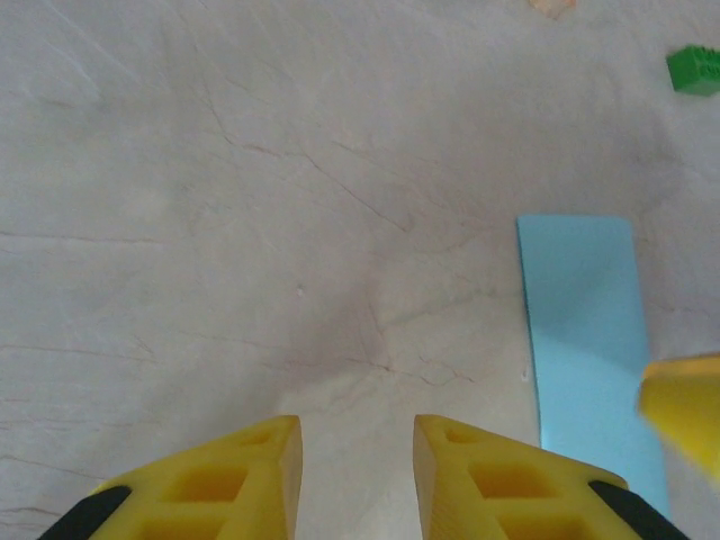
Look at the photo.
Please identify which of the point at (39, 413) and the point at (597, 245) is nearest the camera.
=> point at (39, 413)
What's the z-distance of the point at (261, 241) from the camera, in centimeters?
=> 18.2
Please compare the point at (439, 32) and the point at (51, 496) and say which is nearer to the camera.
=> point at (51, 496)
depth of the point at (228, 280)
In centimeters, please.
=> 17.4
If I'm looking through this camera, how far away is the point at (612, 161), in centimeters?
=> 30.5
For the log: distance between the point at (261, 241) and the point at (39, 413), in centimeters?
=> 9.5
